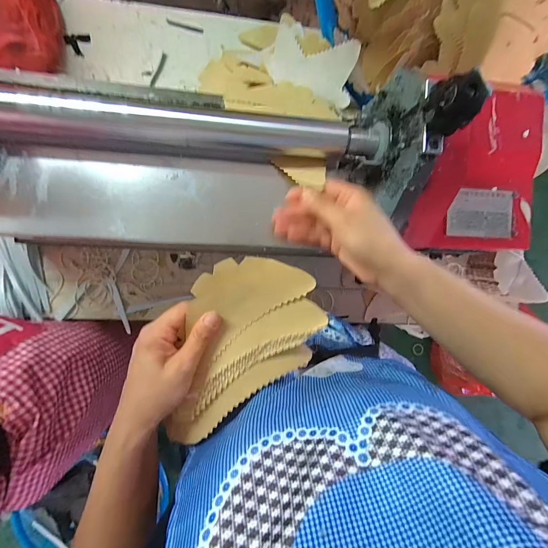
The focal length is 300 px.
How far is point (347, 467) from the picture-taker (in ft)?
0.621

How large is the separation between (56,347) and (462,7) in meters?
0.745

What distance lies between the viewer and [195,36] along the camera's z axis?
52.1 centimetres

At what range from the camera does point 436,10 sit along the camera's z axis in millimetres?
437

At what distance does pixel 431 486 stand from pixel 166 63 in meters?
0.649

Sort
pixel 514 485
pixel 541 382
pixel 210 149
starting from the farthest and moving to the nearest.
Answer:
pixel 210 149, pixel 541 382, pixel 514 485

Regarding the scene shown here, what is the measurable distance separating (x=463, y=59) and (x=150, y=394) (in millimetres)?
635

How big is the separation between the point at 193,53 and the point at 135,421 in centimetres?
57.5

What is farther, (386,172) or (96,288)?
(96,288)

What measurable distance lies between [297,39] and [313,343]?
1.492 feet

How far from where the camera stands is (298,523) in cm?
16.7

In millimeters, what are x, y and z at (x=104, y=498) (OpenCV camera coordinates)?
(-145, 192, 257)

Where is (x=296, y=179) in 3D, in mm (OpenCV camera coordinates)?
(25, -108, 342)

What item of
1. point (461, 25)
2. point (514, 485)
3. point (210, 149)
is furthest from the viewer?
point (461, 25)

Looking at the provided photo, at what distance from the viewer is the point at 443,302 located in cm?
28.1

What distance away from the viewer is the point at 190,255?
0.416 m

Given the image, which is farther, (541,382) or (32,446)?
(32,446)

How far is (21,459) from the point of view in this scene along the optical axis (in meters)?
0.348

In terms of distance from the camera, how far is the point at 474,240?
16.06 inches

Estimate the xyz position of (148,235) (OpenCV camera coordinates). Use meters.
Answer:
(-0.147, -0.045, 0.350)

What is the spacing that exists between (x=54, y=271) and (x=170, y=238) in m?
0.295

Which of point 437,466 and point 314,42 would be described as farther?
point 314,42

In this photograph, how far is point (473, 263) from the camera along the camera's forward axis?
1.946ft
